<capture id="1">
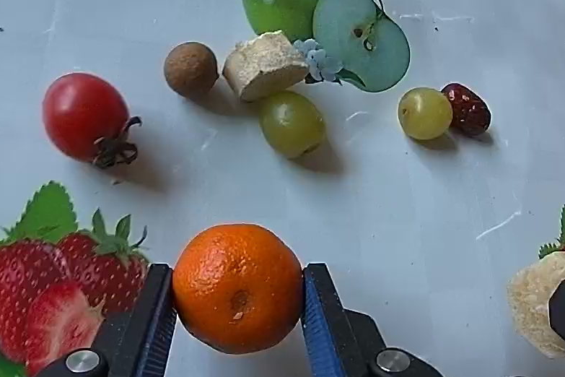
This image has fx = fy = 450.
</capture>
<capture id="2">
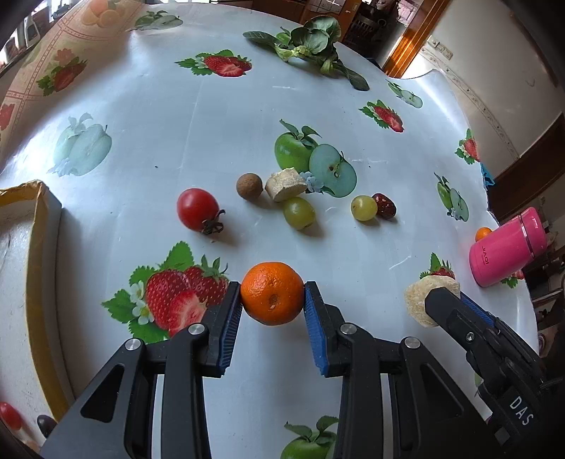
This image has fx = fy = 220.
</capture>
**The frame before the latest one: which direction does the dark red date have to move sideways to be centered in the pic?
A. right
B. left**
B

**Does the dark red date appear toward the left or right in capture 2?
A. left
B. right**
B

